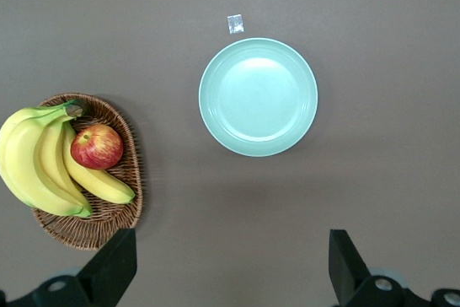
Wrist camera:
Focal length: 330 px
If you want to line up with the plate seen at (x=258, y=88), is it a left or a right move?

right

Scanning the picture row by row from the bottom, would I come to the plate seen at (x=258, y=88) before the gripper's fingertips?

no

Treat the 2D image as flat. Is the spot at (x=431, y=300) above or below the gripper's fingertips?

below

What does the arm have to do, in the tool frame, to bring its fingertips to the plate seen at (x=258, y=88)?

right by 1.6 cm; up by 6.9 cm; forward by 40.4 cm

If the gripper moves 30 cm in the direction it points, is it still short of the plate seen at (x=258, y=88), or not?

yes

